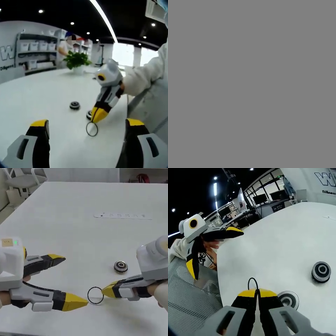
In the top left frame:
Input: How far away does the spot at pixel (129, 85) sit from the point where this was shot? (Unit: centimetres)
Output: 22.7
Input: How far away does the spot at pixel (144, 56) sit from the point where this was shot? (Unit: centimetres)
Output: 361.3
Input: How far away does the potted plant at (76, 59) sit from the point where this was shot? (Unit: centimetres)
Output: 85.1
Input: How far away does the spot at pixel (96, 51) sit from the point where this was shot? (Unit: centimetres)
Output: 481.4
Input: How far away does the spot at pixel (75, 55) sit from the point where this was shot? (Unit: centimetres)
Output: 85.7
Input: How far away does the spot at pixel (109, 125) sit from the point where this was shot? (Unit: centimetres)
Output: 21.0
